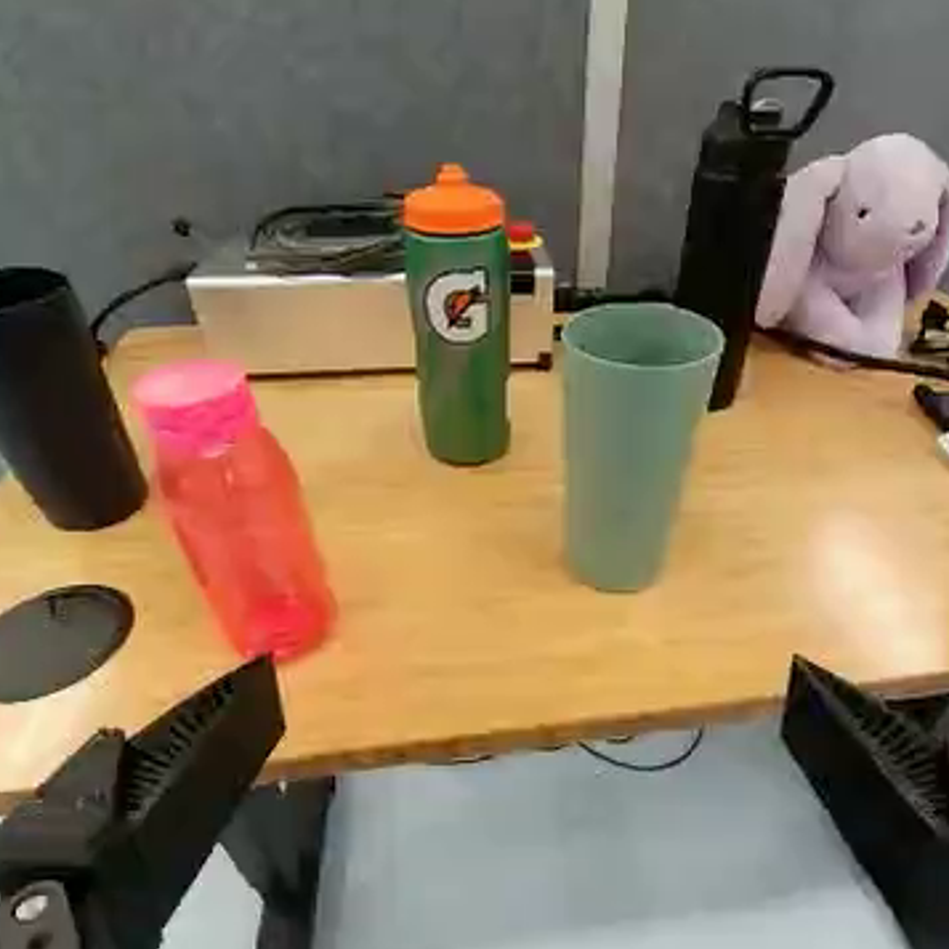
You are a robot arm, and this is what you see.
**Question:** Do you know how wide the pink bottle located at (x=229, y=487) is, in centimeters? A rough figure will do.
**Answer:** 6 centimeters.

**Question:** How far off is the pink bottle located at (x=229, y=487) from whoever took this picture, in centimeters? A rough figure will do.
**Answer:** 30 centimeters.

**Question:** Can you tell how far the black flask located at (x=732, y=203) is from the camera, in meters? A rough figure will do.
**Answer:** 0.49 meters.

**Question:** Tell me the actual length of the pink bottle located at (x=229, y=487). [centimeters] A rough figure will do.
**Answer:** 17 centimeters.

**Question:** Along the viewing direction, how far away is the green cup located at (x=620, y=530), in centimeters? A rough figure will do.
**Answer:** 39 centimeters.

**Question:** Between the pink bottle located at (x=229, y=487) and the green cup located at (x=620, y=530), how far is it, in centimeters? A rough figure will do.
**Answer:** 22 centimeters.

